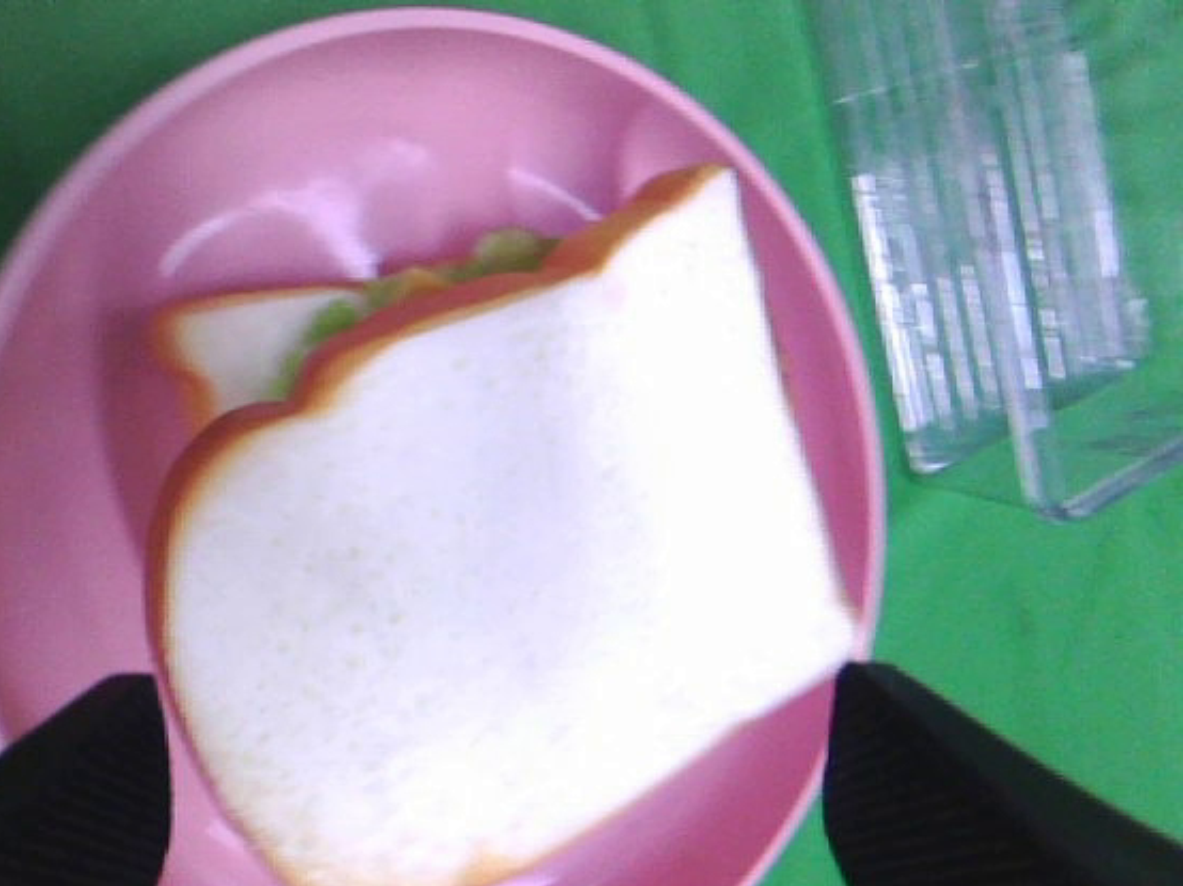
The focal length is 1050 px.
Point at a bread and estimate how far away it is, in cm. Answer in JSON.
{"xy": [479, 581], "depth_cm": 17.9}
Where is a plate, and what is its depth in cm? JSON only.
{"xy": [351, 144], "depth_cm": 21.1}
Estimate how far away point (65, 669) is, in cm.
18.9
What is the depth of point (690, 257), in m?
0.191
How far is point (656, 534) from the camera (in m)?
0.194
